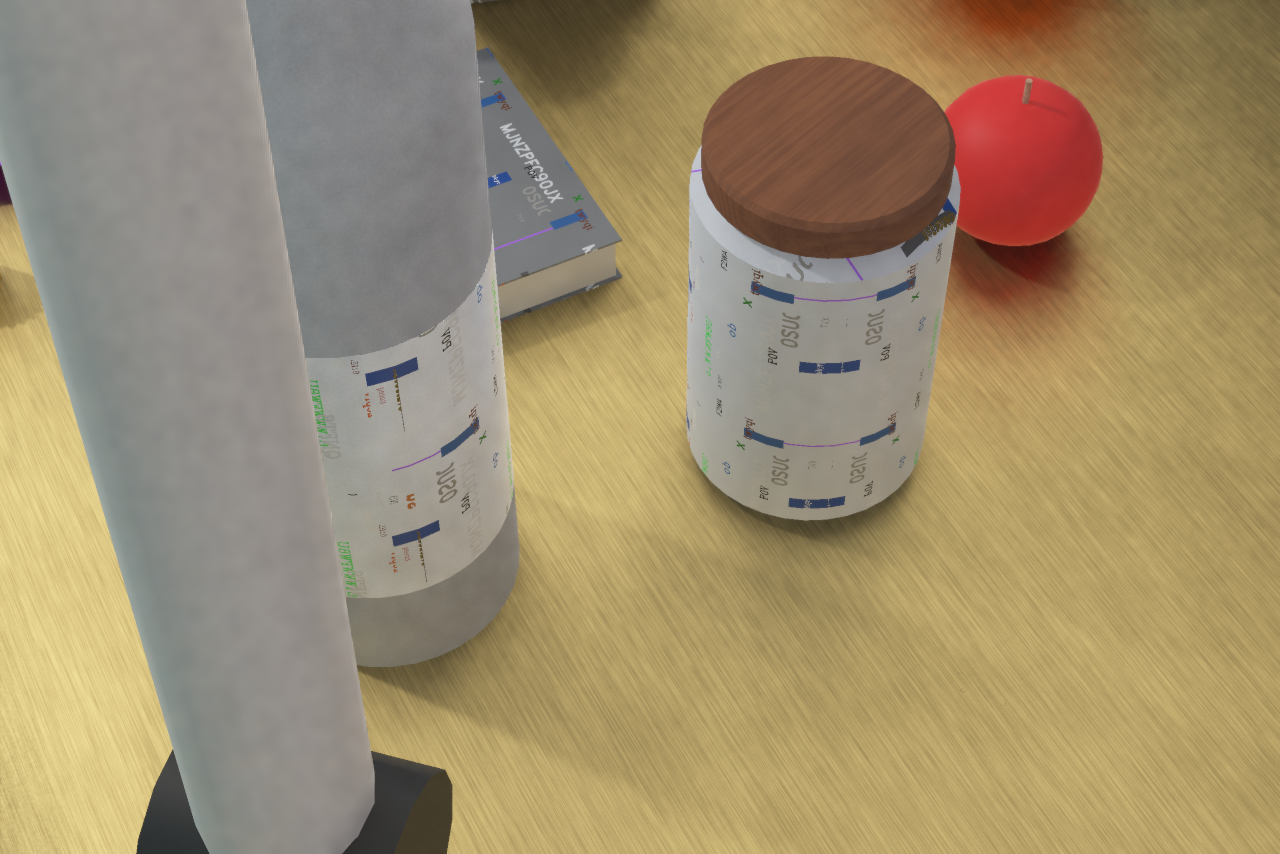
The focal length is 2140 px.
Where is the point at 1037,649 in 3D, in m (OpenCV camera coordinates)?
(0.131, 0.073, 0.707)

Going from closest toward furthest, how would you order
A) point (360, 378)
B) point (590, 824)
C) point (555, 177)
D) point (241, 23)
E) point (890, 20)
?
point (241, 23) → point (360, 378) → point (590, 824) → point (555, 177) → point (890, 20)

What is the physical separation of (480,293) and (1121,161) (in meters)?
0.347

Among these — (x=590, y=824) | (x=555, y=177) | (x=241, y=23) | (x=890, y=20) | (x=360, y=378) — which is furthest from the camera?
(x=890, y=20)

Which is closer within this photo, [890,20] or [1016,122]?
[1016,122]

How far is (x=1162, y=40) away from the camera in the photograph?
2.941ft

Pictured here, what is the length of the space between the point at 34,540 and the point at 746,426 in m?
0.249

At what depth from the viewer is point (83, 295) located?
0.366 meters

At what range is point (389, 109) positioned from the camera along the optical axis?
527 mm

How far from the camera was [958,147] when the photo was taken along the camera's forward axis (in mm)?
788

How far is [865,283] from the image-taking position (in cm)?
64.3

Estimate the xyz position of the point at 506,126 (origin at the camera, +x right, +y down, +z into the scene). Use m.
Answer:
(-0.052, -0.117, 0.836)

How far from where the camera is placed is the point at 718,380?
0.700m

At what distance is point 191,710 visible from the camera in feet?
1.519

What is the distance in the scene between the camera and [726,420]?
710mm

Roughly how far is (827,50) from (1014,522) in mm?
250

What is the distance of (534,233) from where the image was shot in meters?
0.799

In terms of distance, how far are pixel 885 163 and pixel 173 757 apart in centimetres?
27.3

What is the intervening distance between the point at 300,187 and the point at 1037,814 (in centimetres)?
30.7

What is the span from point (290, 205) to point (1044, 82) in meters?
0.359

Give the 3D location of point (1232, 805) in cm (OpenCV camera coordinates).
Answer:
(18.5, 11.8, 67.0)

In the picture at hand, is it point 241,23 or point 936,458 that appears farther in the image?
point 936,458

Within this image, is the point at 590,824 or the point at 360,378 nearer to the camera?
the point at 360,378
